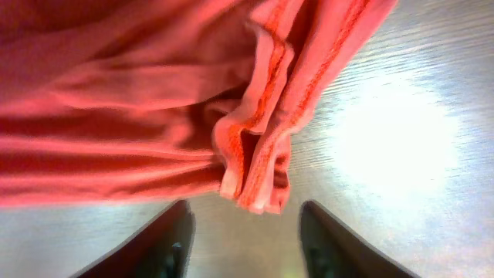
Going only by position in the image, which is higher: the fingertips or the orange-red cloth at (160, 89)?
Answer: the orange-red cloth at (160, 89)
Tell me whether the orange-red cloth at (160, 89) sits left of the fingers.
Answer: yep
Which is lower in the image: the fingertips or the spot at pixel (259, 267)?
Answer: the spot at pixel (259, 267)
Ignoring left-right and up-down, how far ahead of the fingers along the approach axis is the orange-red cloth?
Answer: 2.7 inches
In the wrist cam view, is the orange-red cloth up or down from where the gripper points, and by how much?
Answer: up 1.5 inches
